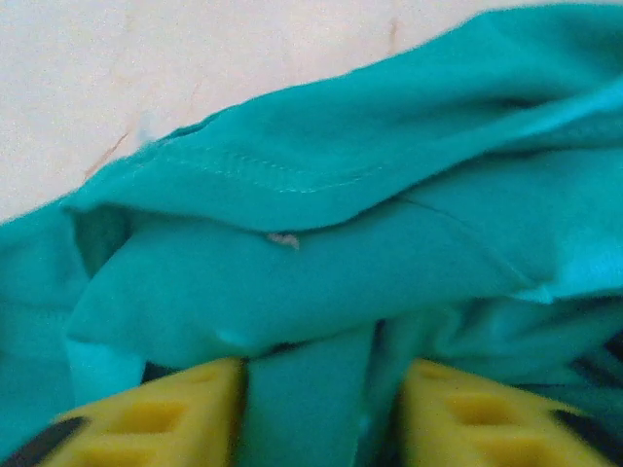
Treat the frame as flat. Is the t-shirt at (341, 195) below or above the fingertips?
Above.
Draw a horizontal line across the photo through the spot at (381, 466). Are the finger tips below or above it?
Above.
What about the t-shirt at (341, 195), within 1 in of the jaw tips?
No.
